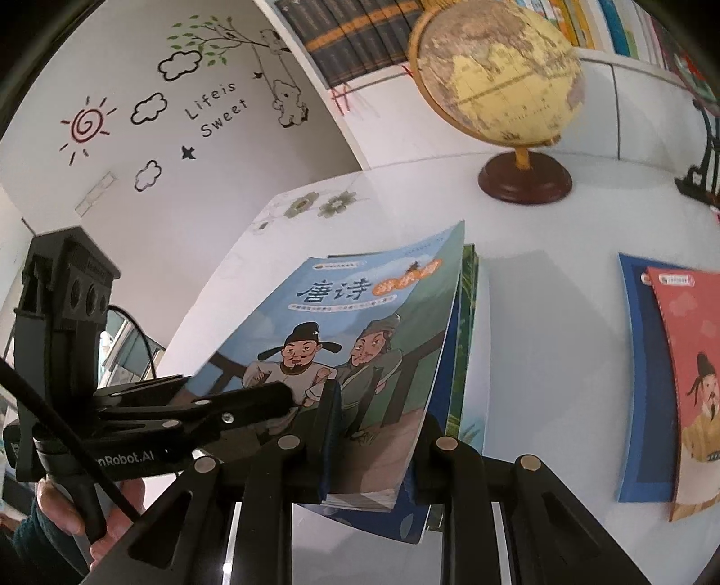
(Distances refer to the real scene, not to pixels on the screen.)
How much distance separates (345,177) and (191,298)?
1.126m

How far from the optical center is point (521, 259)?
0.240 meters

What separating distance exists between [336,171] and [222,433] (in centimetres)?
229.5

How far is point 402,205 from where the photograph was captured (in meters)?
0.376

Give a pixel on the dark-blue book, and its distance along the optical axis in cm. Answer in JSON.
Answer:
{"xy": [443, 396], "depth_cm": 15.9}

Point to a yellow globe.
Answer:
(500, 67)

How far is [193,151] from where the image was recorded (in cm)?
106.5

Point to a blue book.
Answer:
(638,383)

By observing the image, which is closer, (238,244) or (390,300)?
(390,300)

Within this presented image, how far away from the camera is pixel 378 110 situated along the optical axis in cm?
38.1

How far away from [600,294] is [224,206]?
161.4cm

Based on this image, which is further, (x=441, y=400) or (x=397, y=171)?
(x=397, y=171)

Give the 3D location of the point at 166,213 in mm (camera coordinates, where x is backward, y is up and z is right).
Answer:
(-1034, 520, -966)

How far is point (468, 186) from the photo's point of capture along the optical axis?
34.2 centimetres

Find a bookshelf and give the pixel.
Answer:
[360, 35]

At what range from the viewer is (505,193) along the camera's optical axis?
0.290 m

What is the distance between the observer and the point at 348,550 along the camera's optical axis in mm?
155

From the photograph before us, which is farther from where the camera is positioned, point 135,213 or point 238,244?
point 135,213

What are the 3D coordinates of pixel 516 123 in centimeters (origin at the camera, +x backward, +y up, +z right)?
(-18.5, 18.7, 14.6)

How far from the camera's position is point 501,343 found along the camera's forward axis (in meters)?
0.206

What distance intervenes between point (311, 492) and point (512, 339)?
197 millimetres

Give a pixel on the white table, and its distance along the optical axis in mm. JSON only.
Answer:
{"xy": [548, 341], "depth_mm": 186}

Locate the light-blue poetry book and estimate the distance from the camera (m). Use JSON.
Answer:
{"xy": [355, 341], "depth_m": 0.159}
